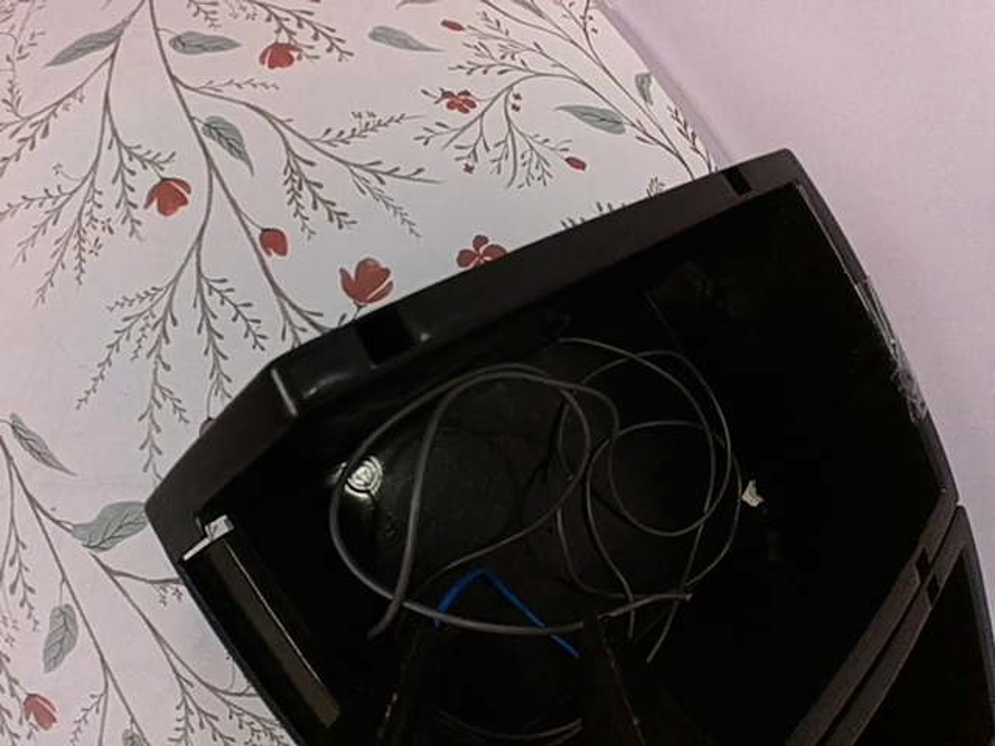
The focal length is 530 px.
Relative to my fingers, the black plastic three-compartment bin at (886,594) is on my right.
